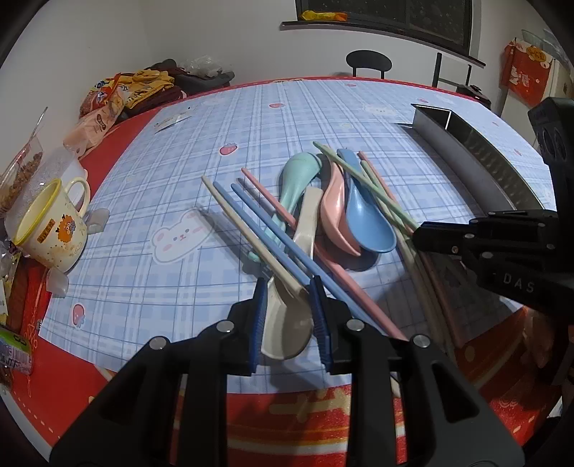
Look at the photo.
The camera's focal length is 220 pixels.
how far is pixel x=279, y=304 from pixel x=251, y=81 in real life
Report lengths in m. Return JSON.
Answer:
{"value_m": 1.301}
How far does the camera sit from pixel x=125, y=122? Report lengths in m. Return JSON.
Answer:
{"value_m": 0.484}
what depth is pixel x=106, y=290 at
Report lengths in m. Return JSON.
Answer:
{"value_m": 0.155}
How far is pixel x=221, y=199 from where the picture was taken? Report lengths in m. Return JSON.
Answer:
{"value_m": 0.175}
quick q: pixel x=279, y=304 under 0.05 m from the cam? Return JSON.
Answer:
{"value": false}
